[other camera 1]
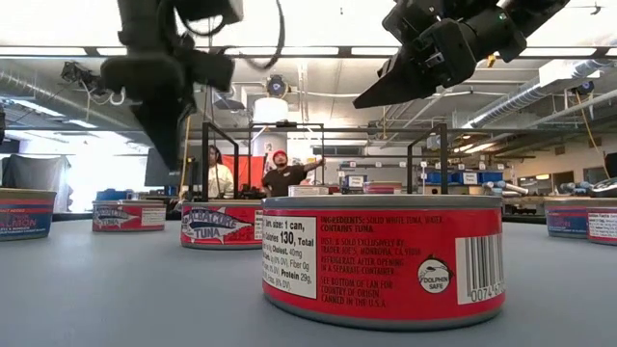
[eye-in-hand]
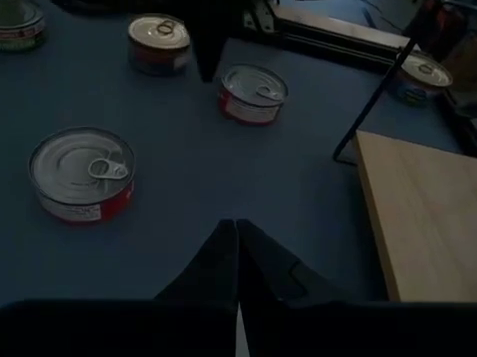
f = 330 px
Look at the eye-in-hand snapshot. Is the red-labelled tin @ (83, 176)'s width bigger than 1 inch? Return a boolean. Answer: true
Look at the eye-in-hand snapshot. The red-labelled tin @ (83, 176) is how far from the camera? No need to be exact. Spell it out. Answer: ten inches
